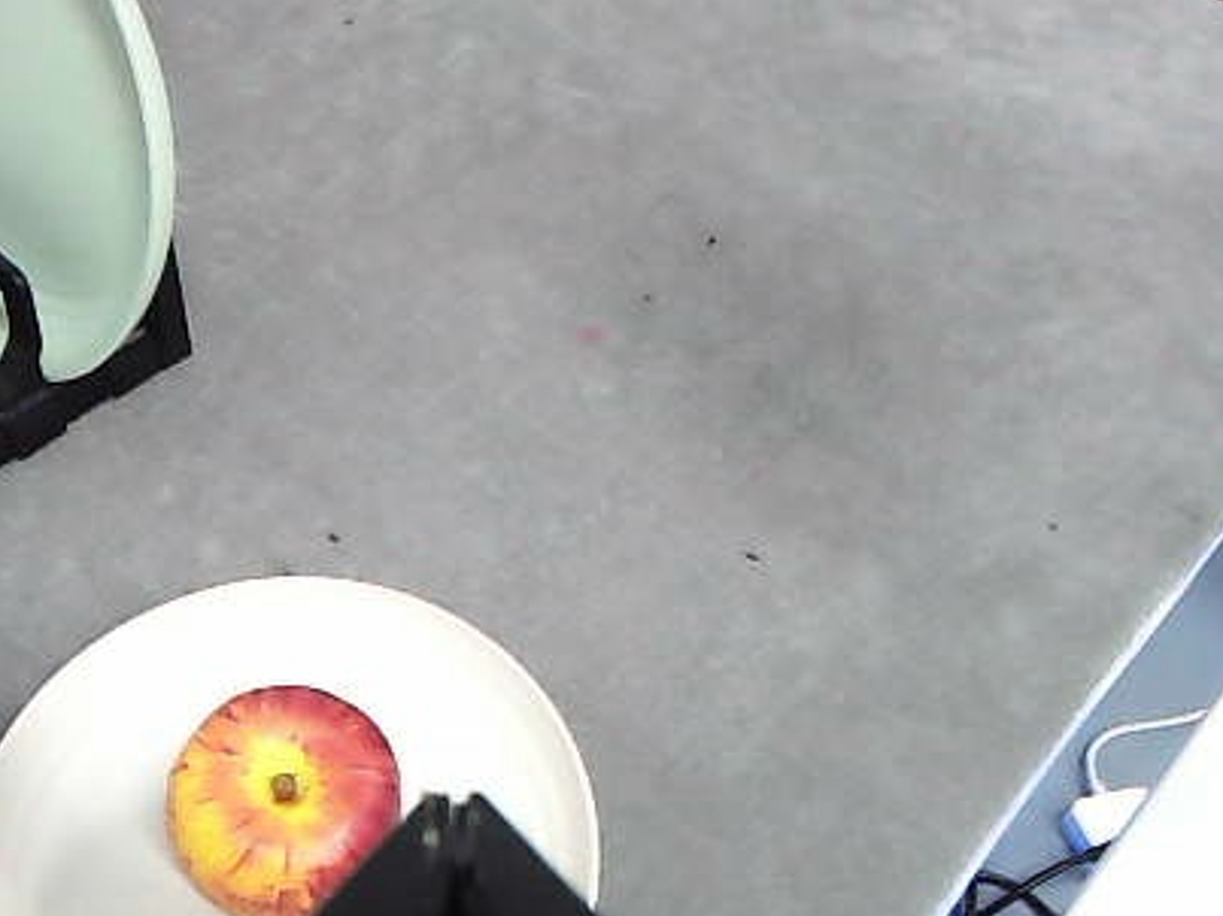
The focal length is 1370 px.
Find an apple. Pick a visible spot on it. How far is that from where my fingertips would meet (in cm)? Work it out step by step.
Where the fingertips would meet: pixel (453, 839), depth ≈ 13.3 cm
Apple: pixel (286, 777), depth ≈ 43.5 cm
Ahead = object depth − fingertip depth = 43.5 − 13.3 = 30.2 cm
Right of the fingertips ≈ -5.3 cm
Down from the fingertips ≈ 4.2 cm
Straight-line distance = √(ahead² + right² + down²) = √(30.2² + (-5.3)² + 4.2²) = 30.9 cm
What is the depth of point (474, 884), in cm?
10.9
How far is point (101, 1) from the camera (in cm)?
48.0
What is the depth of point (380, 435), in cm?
57.5
